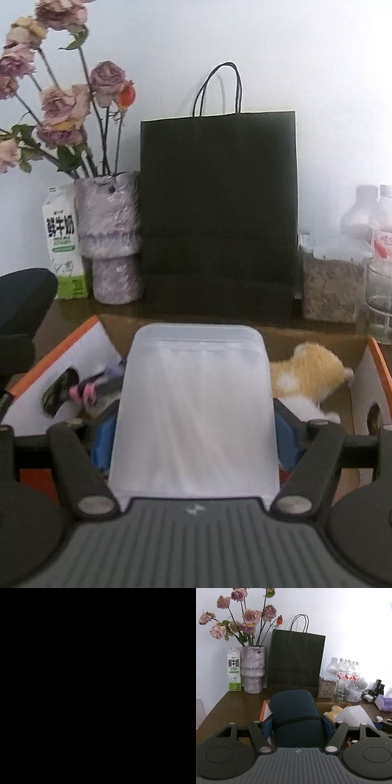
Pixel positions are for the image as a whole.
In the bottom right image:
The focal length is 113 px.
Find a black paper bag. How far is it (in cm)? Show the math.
Position in the image: (296, 660)
Edges: (269, 651), (322, 658)
Size in the image = √((322 − 269)² + (658 − 651)²) = 53 px
Real size ≈ 24.9 cm
Depth = focal length × real size / size in the image = 113 × 24.9 / 53 = 53.1 cm
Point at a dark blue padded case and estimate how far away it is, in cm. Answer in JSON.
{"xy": [293, 707], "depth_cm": 14.6}
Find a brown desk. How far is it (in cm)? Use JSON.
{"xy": [229, 708], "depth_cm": 40.4}
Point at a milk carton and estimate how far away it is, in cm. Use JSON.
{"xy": [234, 669], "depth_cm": 50.9}
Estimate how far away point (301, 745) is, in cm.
10.7
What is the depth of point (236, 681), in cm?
53.5
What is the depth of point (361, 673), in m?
0.708
